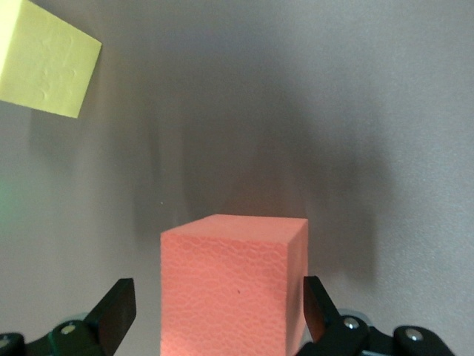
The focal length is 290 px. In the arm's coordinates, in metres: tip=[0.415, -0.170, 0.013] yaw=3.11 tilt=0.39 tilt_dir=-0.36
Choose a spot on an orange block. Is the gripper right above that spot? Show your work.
Orange block: pixel (234, 270)
Where the gripper would land: (219, 283)
Error right in the picture ≈ 0.024 m
Error up in the picture ≈ 0.022 m
Picture right, in the arm's axes = (cos(yaw), sin(yaw)) = (cos(3.11), sin(3.11)) = (-1.000, 0.032)
Picture up, in the arm's axes = (-sin(yaw), cos(yaw)) = (-0.032, -1.000)
Move = error right × picture right + error up × picture up = 0.024 × (-1.000, 0.032) + 0.022 × (-0.032, -1.000) = (-0.025, -0.021) m
Target = tip + move = (0.415, -0.170) + (-0.025, -0.021) = (0.390, -0.191) m
Length of the move = √((-0.025)² + (-0.021)²) = 0.033 m
Lined up (within 0.02 m)? 0.033 ≥ 0.02, so no
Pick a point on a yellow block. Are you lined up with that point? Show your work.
Yellow block: pixel (48, 58)
Where the gripper would land: (219, 283)
Error right in the picture ≈ -0.123 m
Error up in the picture ≈ 0.144 m
Picture right, in the arm's axes = (cos(yaw), sin(yaw)) = (cos(3.11), sin(3.11)) = (-1.000, 0.032)
Picture up, in the arm's axes = (-sin(yaw), cos(yaw)) = (-0.032, -1.000)
Move = error right × picture right + error up × picture up = -0.123 × (-1.000, 0.032) + 0.144 × (-0.032, -1.000) = (0.118, -0.148) m
Target = tip + move = (0.415, -0.170) + (0.118, -0.148) = (0.533, -0.318) m
Length of the move = √(0.118² + (-0.148)²) = 0.189 m
Lined up (within 0.02 m)? 0.189 ≥ 0.02, so no
